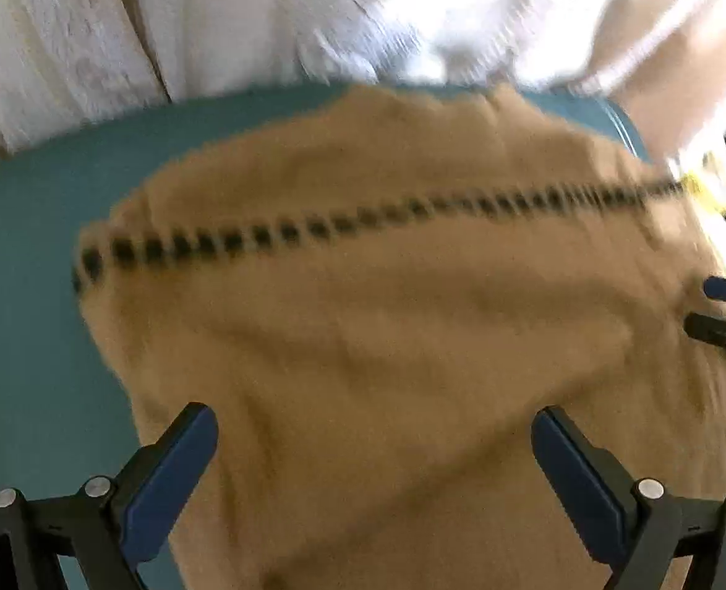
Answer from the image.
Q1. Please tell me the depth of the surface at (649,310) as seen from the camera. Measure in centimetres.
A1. 20.3 centimetres

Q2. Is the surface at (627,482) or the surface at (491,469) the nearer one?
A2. the surface at (627,482)

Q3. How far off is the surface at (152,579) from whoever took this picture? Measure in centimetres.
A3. 11.1 centimetres

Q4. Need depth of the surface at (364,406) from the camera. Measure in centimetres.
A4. 15.5 centimetres

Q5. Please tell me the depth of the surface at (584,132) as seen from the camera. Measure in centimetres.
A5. 27.0 centimetres

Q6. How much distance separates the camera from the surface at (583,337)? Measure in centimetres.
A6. 18.4 centimetres

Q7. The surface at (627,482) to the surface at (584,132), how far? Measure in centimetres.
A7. 30.6 centimetres

